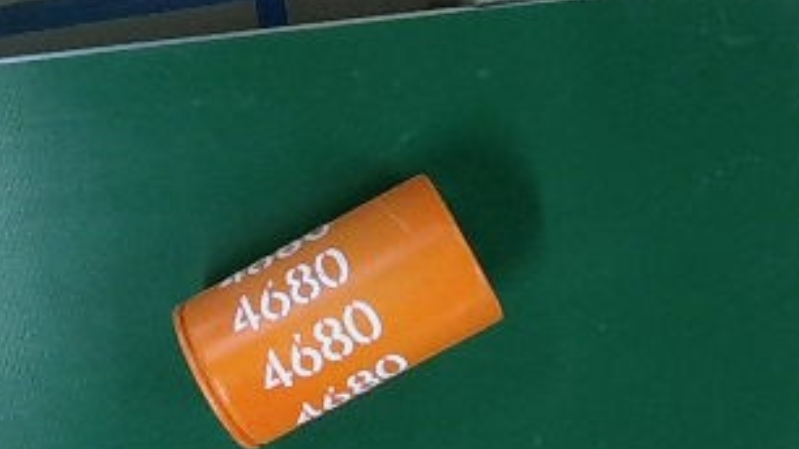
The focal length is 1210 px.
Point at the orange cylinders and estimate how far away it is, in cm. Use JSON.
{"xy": [338, 314], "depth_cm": 32.9}
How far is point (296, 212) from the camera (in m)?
0.353
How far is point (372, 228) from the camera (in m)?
0.331
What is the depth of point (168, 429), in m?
0.366
